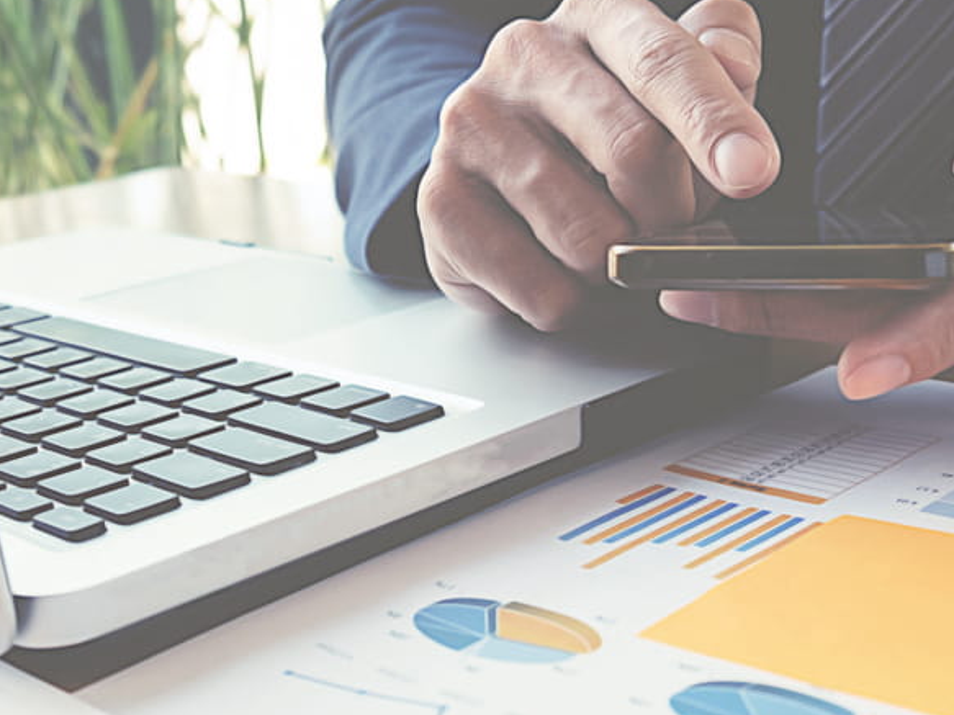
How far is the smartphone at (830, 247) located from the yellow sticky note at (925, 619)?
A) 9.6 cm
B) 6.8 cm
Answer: A
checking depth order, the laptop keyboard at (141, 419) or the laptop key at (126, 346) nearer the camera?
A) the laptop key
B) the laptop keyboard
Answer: B
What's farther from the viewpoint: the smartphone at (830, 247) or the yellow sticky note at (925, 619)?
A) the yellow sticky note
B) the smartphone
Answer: B
